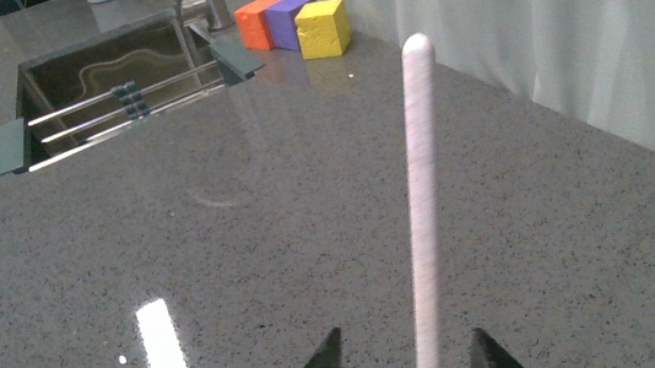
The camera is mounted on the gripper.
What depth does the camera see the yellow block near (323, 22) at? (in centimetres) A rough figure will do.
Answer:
69
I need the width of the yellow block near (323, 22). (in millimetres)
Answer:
76
